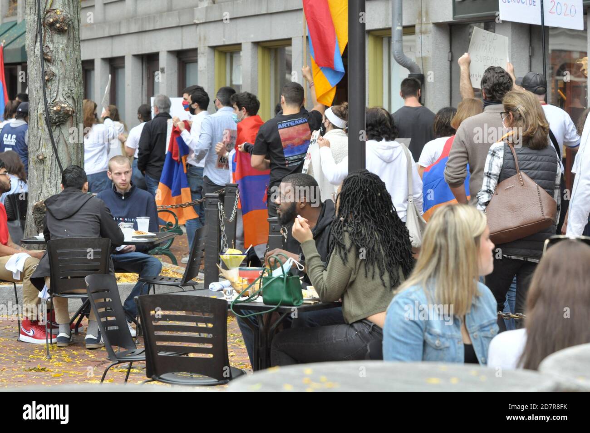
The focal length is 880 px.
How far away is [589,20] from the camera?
11602mm

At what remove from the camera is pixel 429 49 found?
1386 cm

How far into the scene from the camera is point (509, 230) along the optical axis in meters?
5.70

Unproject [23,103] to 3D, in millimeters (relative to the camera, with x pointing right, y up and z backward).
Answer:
(-4469, 1855, -14539)

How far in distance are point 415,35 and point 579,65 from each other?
3.10 meters

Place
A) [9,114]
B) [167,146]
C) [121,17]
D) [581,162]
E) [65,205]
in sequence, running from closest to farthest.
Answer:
[581,162] < [65,205] < [167,146] < [9,114] < [121,17]

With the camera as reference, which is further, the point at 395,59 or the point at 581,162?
the point at 395,59

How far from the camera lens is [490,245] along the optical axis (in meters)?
3.80

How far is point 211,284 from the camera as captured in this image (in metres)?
5.96

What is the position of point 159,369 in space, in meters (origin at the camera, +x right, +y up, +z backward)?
(-0.78, -0.88, -5.07)

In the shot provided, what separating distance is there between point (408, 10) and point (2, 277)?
8.23m

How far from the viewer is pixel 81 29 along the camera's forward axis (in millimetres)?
23469

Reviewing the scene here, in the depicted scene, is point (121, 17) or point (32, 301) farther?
point (121, 17)

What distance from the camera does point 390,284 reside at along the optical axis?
506 cm

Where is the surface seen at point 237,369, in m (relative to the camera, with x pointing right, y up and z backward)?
(-0.35, -0.94, -5.45)

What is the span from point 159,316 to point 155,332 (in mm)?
99

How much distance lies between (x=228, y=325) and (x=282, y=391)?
24.9ft

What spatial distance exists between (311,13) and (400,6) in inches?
288

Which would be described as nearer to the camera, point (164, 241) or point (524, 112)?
point (524, 112)

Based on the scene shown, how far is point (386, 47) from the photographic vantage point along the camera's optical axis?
15250 millimetres

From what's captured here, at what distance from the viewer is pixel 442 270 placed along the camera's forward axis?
3658 millimetres

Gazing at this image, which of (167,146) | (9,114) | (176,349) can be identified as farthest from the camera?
(9,114)
